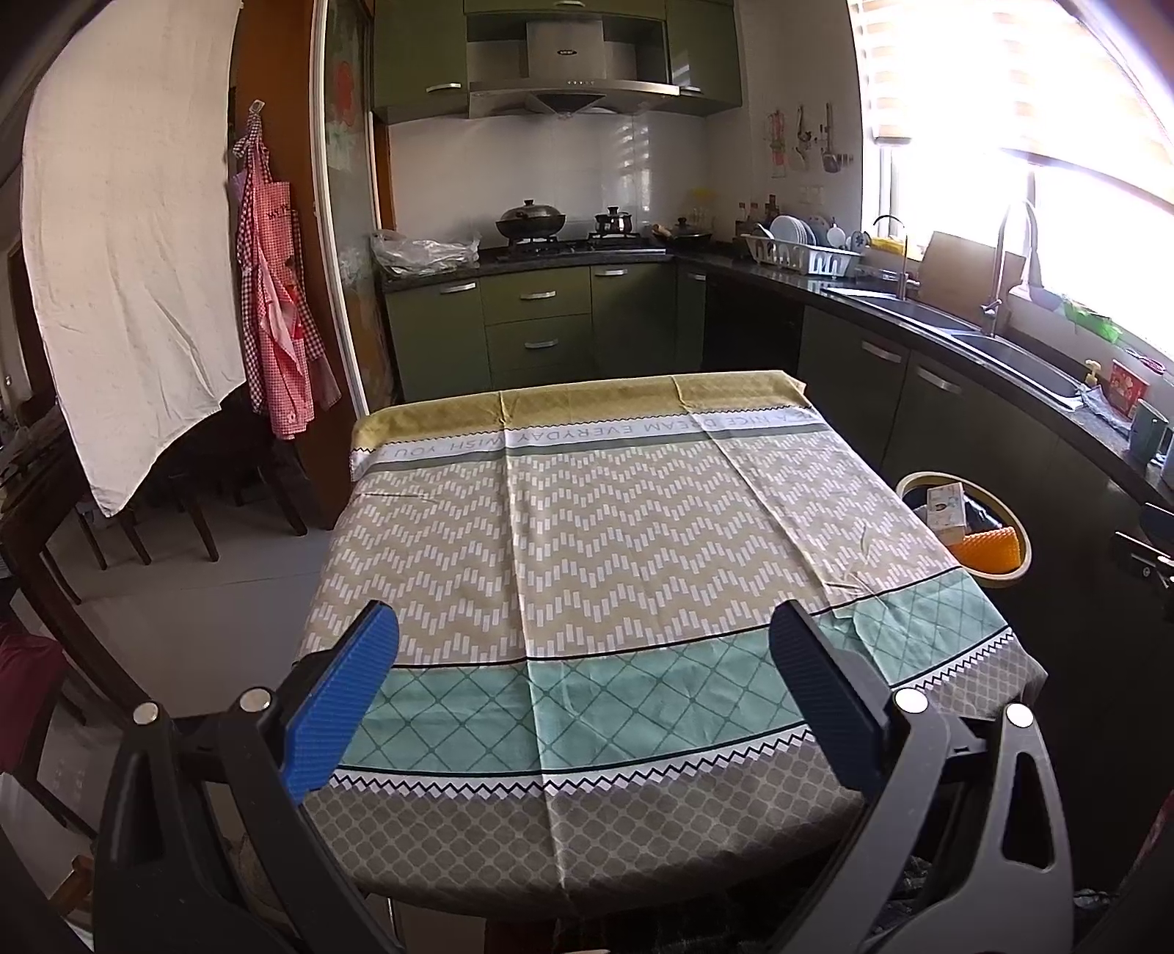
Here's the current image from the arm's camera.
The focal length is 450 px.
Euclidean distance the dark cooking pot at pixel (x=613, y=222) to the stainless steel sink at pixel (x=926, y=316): 144.6 centimetres
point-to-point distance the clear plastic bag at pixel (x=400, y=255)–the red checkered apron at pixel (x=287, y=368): 75.0 centimetres
